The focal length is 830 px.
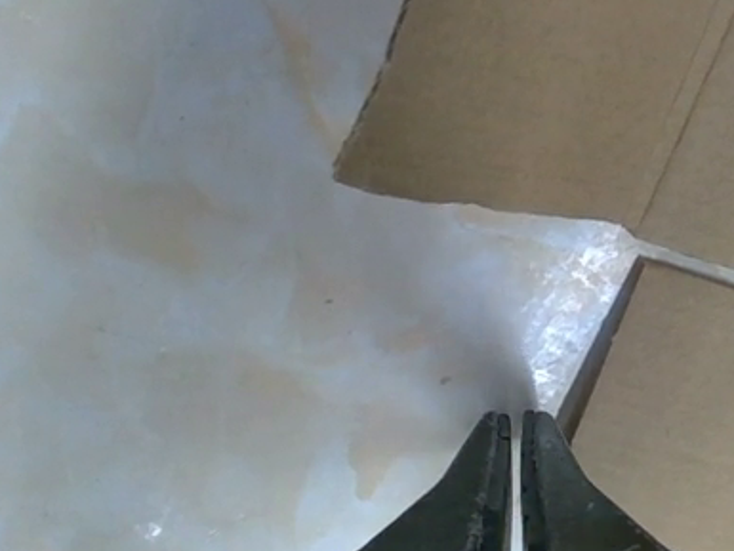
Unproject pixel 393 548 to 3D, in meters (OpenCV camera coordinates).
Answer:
(0.003, 0.028, 0.085)

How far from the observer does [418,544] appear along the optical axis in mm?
85

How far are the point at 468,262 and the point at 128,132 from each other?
2.13 inches

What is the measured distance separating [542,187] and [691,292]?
0.03 metres

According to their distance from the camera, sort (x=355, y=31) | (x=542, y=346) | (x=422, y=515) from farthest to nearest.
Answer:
(x=542, y=346)
(x=355, y=31)
(x=422, y=515)

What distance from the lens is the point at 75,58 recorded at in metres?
0.12

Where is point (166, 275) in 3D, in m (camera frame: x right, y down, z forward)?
(-0.030, 0.000, 0.135)

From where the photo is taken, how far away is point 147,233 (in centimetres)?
13.2

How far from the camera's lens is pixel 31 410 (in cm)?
14.3

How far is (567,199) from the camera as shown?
13.3 cm

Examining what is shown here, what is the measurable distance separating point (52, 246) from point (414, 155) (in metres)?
0.06

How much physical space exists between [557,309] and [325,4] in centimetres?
6.1

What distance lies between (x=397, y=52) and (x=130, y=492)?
88 mm

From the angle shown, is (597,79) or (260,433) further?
(260,433)

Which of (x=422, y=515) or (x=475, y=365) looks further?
(x=475, y=365)

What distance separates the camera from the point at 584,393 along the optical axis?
146 mm

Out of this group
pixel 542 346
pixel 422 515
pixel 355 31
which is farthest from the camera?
pixel 542 346

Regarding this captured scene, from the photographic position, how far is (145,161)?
0.13 m

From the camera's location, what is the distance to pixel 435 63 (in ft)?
0.41

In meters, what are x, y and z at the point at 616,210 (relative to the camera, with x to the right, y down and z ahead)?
(0.042, -0.011, 0.134)

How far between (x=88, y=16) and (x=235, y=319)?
4.8cm

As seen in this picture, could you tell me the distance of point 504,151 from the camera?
0.425 feet

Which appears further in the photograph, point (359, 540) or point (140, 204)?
point (359, 540)
